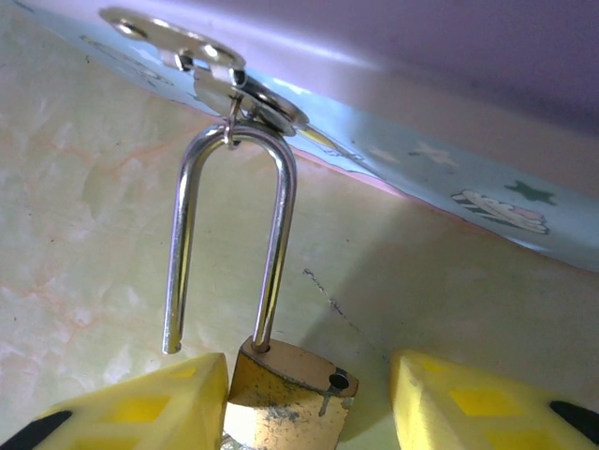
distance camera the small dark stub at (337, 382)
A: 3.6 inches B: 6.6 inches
A
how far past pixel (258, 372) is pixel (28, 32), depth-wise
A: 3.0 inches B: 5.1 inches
A
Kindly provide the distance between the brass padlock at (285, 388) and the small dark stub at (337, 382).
0.6 inches
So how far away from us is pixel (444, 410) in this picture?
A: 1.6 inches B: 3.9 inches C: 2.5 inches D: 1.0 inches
C
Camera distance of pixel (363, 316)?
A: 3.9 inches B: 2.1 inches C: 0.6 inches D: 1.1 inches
A
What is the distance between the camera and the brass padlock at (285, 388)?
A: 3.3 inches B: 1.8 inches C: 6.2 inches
A
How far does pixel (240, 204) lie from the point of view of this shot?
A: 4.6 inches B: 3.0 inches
A
